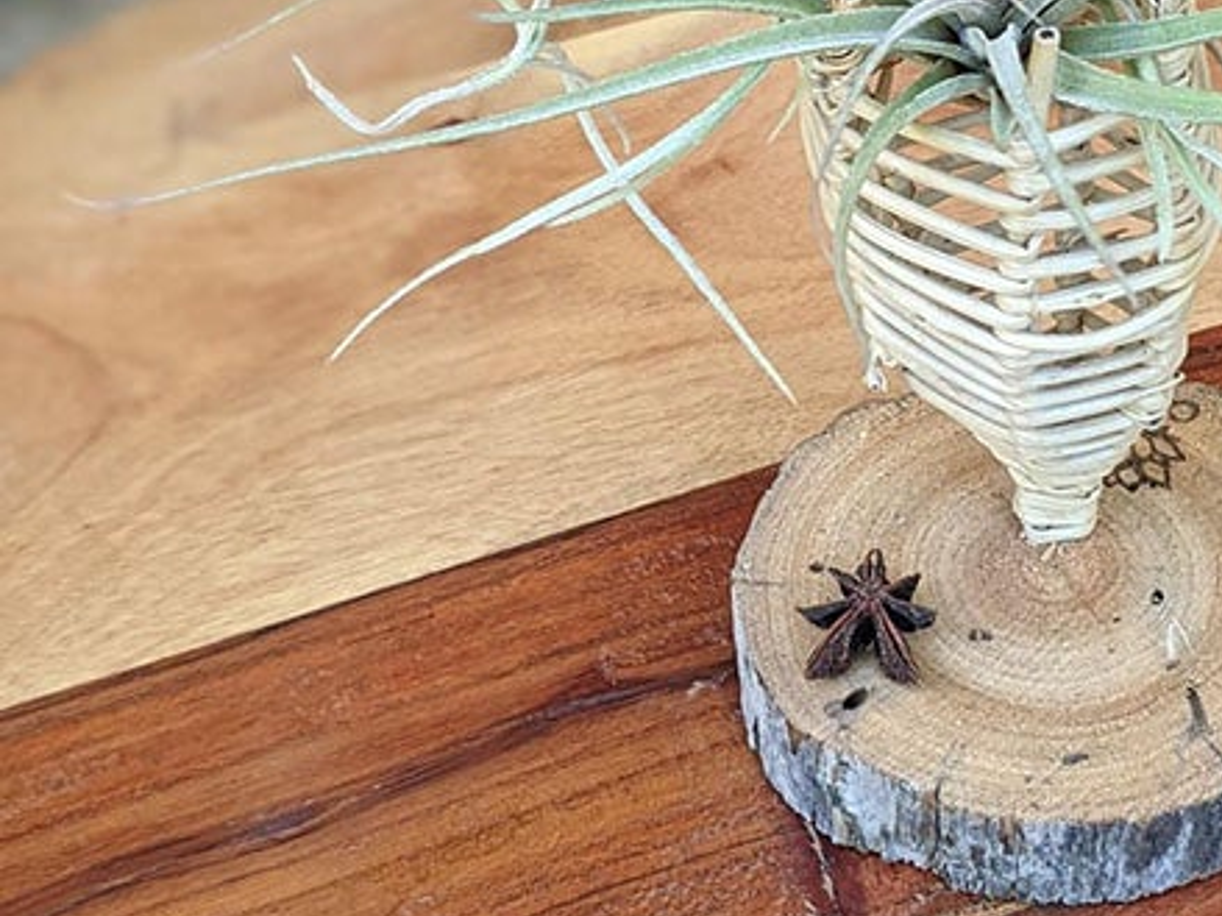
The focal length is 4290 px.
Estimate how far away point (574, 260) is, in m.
0.748
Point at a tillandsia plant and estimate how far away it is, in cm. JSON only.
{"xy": [1017, 37], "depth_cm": 60.4}
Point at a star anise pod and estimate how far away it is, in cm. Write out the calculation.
Pixel: (867, 619)
Endpoints: (833, 675), (889, 574)
Size in the image = sqrt((889 - 833)^2 + (675 - 574)^2) = 115 px
Real size ≈ 1.8 cm
Distance from the camera = focal length * real size / size in the image = 4290 * 1.8 / 115 = 67.1 cm
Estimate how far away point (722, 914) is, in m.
0.652
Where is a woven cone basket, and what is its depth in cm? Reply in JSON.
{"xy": [1014, 277], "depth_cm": 60.9}
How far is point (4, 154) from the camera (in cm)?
77.5
